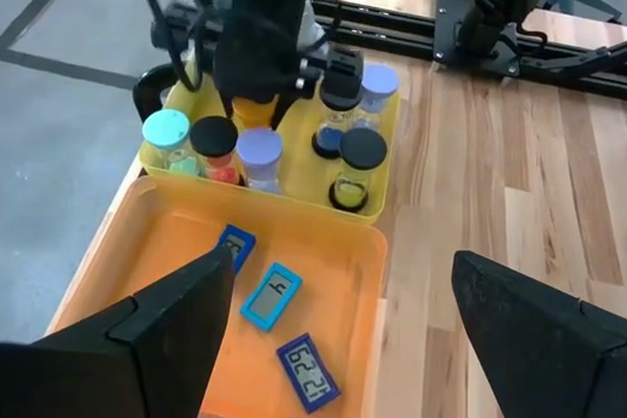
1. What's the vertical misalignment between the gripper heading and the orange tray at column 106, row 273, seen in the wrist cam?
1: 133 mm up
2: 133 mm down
2: 133 mm down
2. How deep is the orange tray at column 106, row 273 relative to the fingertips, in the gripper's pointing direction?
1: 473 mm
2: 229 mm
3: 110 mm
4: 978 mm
2: 229 mm
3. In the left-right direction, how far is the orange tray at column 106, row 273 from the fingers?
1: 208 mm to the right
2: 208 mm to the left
2: 208 mm to the left
